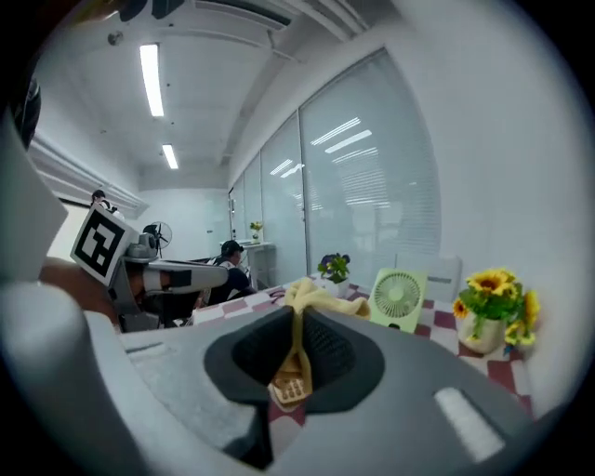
From the lens, the spot at pixel (277, 154) is about 172 cm away.
From the lens, the spot at pixel (425, 297) is about 24 cm away.
Relative to the spot at pixel (290, 238), the spot at pixel (236, 156) is further back by 165 cm.
The spot at pixel (277, 191) appears at a camera distance of 178 cm.
Of the spot at pixel (352, 170) and the spot at pixel (285, 173), the one with the larger depth is the spot at pixel (285, 173).
The straight-line distance between the spot at pixel (236, 156) and the spot at pixel (425, 297) is 430 cm.
